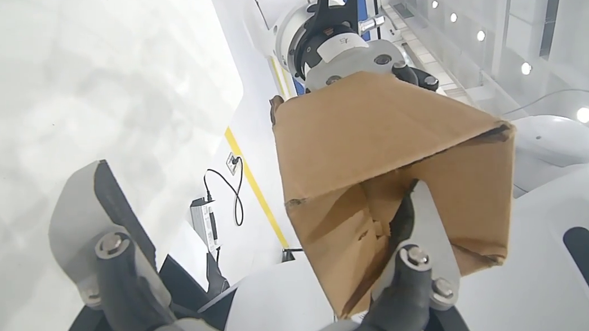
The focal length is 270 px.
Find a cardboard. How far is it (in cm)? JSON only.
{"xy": [354, 143], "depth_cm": 11.2}
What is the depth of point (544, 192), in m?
0.290
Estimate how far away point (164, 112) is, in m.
0.384
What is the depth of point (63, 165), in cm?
24.1
